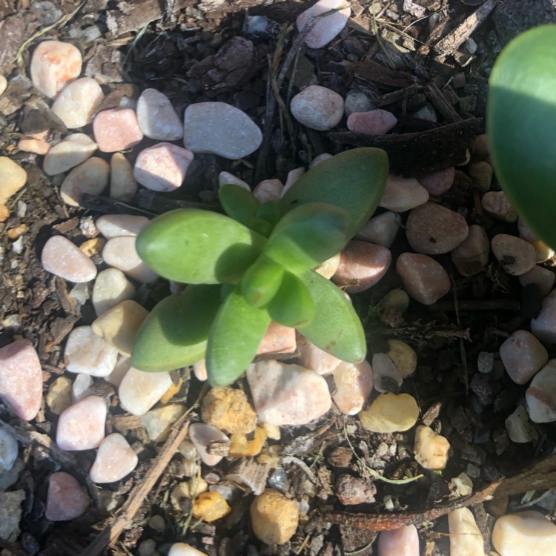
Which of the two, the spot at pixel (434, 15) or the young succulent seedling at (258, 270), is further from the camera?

The farther one is the spot at pixel (434, 15).

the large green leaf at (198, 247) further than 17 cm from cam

Yes.

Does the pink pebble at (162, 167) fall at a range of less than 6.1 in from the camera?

No.

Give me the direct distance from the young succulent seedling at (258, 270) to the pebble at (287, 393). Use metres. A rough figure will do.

Looks like 0.05 m.

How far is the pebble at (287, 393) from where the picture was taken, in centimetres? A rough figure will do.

It's 27 cm away.

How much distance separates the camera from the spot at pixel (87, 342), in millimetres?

Roughly 286 mm from the viewpoint.

